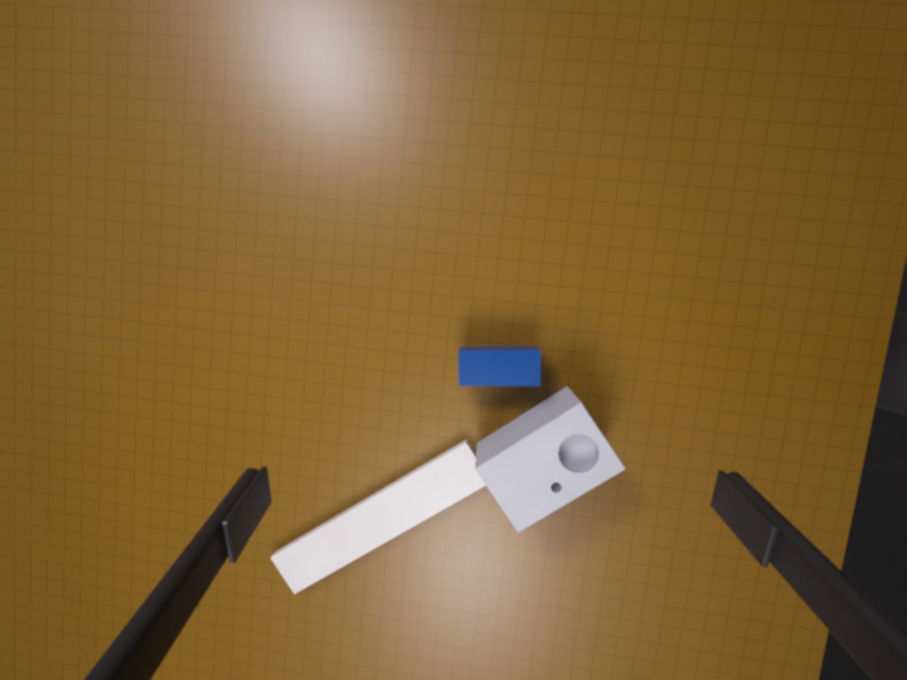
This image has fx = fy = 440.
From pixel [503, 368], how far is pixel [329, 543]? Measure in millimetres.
176
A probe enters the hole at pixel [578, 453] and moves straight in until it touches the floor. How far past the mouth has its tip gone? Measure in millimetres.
9
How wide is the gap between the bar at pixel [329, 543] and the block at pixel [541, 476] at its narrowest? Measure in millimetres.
5
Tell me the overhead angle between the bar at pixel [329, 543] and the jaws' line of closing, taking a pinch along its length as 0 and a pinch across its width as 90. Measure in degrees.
33
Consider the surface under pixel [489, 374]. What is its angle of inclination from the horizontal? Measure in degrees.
0
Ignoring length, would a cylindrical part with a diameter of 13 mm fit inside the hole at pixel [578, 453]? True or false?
True.
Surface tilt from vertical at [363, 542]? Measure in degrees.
90
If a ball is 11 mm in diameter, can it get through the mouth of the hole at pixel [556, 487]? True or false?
False.
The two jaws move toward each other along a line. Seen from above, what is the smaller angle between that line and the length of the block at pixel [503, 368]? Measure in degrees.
2
